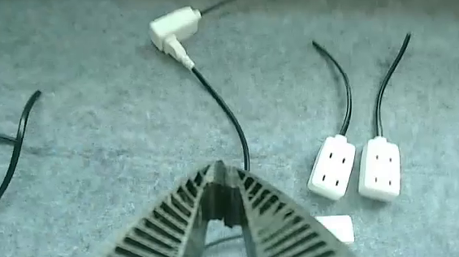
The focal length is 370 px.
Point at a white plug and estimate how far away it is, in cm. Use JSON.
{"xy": [331, 173], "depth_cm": 31.4}
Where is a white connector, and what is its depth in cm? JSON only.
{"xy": [175, 26], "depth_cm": 37.1}
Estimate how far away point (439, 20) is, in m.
0.428
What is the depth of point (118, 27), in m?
0.400
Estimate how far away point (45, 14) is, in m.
0.404
